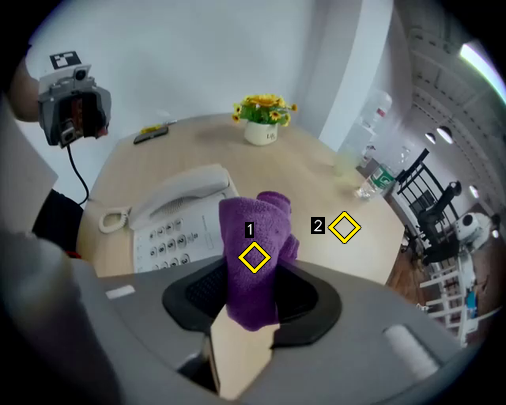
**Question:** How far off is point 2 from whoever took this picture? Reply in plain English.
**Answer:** It's roughly 249 millimetres from the lens.

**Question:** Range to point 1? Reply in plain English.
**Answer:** Approximately 60 millimetres.

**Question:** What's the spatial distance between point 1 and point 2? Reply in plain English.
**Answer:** My estimate is 294 millimetres.

